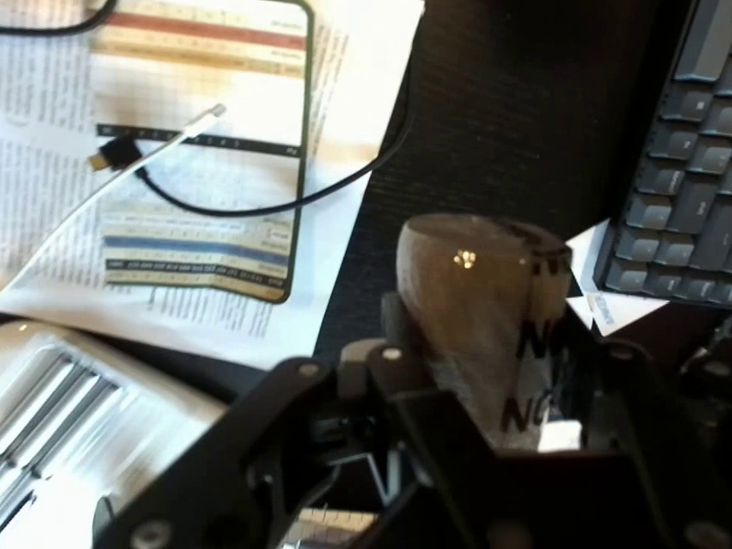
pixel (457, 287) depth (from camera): 13.6 centimeters
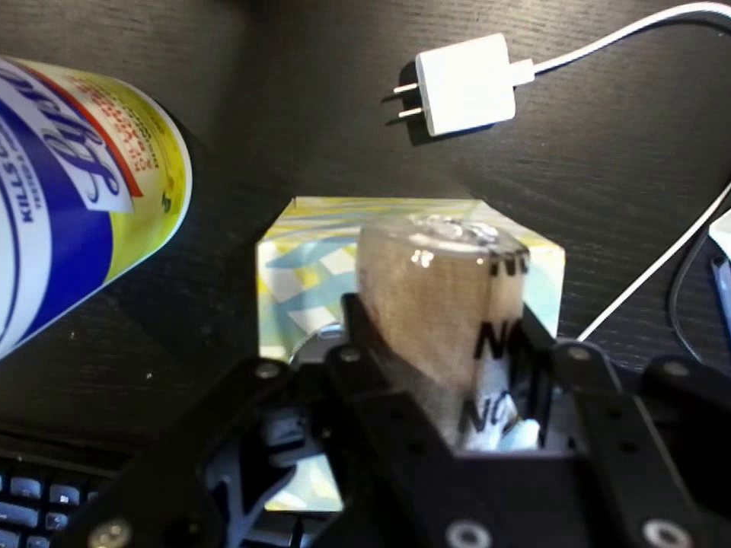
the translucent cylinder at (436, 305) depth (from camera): 14.7 centimeters
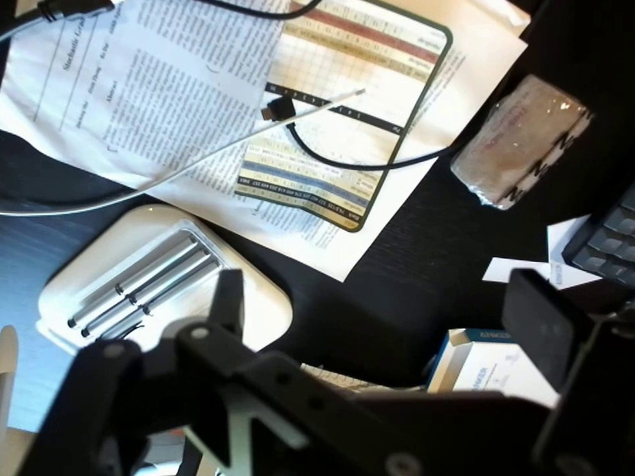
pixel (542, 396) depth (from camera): 51.5 centimeters
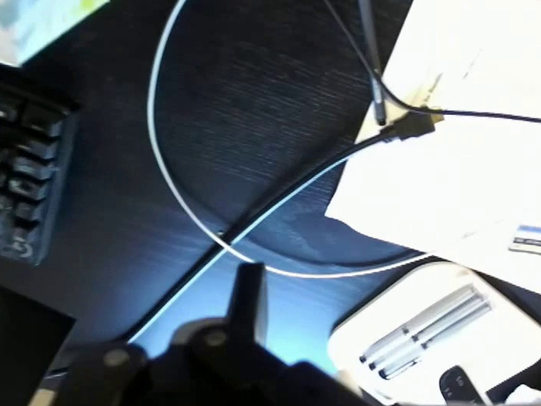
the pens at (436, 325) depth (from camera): 51.3 centimeters
